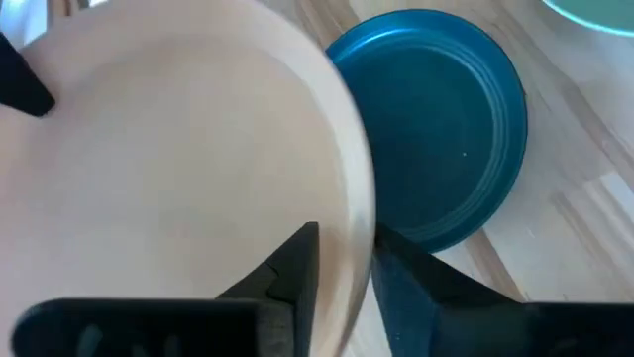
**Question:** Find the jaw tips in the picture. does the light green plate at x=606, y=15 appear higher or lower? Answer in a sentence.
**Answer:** In the picture, the light green plate at x=606, y=15 appears higher than the jaw tips.

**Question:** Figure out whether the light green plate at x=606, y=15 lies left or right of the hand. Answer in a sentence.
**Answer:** Aligning the TCP with the light green plate at x=606, y=15 requires a shift to the right.

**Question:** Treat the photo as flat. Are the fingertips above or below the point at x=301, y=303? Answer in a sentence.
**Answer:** The fingertips appear above the point at x=301, y=303 in the photo.

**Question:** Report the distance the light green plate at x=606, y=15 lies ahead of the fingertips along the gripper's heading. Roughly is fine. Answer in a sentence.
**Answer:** Ignoring sideways offset, the light green plate at x=606, y=15 is ahead of the fingertips along the tool axis by 0.12 meters.

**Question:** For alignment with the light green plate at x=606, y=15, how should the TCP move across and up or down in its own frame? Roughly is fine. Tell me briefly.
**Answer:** You'd move 0.16 meters to the right and 0.08 meters up.

